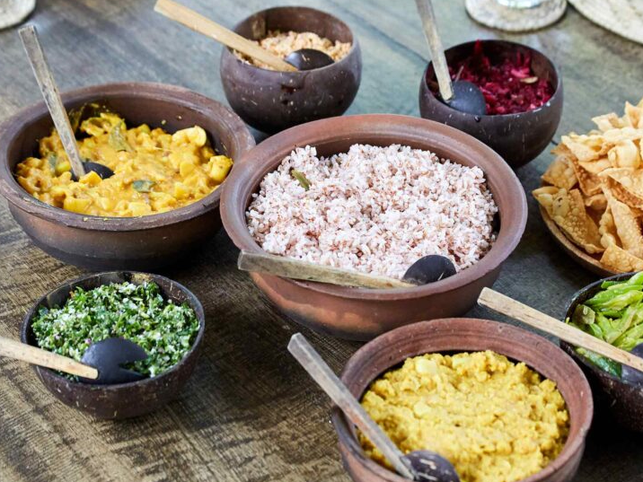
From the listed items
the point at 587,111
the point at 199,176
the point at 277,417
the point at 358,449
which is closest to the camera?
the point at 358,449

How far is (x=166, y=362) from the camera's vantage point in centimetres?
217

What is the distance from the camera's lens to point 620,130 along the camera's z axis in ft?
8.66

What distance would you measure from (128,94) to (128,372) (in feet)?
3.44

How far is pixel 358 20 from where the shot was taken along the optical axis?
12.3 feet

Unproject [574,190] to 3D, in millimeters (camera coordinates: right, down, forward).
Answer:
(702, -140, 2694)

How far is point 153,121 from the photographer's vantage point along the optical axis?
9.55 feet

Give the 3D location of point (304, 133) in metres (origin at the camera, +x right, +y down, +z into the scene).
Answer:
(-0.04, -0.29, 2.61)

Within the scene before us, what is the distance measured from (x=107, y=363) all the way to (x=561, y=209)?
4.31ft

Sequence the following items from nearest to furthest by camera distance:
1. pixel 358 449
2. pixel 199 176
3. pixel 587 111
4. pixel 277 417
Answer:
pixel 358 449
pixel 277 417
pixel 199 176
pixel 587 111

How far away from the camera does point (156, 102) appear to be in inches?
113

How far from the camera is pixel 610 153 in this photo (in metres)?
2.56

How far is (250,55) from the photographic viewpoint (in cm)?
294

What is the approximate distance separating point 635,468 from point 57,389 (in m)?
1.26

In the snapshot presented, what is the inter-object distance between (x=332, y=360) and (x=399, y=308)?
30 cm

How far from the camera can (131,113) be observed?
9.51 ft

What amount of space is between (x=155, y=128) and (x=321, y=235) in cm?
80

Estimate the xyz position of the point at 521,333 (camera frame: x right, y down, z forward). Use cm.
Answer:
(43, 20, 209)

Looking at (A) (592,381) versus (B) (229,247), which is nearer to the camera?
(A) (592,381)

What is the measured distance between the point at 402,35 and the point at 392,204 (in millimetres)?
1381

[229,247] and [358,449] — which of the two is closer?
[358,449]

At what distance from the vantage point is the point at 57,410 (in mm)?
2279

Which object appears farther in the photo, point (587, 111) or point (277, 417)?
point (587, 111)
